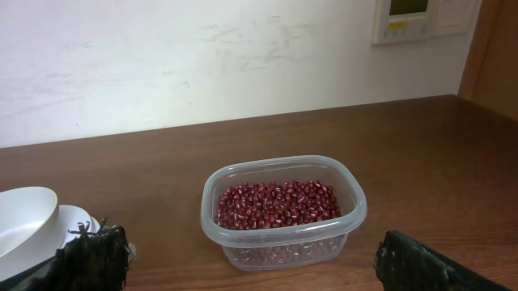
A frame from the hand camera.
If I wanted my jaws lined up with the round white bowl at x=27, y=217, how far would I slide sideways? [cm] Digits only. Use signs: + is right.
-26.3
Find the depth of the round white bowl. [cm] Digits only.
29.7
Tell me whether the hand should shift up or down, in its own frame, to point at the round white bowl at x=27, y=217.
down
